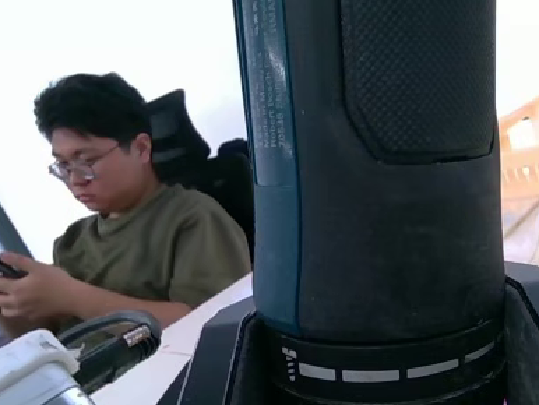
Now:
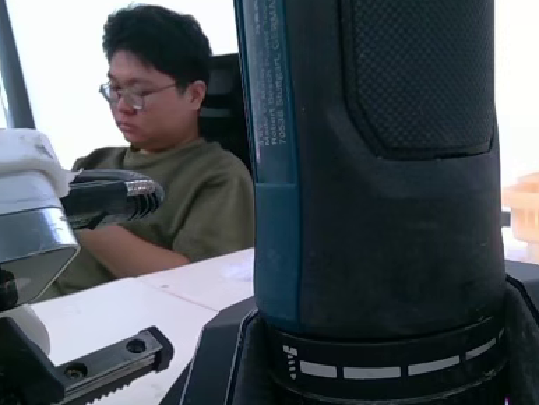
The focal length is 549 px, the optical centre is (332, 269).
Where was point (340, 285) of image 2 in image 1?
moved
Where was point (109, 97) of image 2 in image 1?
[60, 174]
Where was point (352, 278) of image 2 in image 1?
moved
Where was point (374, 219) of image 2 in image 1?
moved
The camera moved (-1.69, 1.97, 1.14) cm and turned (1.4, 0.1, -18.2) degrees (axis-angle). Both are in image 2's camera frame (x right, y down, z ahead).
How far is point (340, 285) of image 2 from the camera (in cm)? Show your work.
In image 1: it moved, so can't triangulate
Estimated depth ≈ 7.2 cm
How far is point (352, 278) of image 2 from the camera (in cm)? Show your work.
In image 1: it moved, so can't triangulate
Estimated depth ≈ 7.1 cm
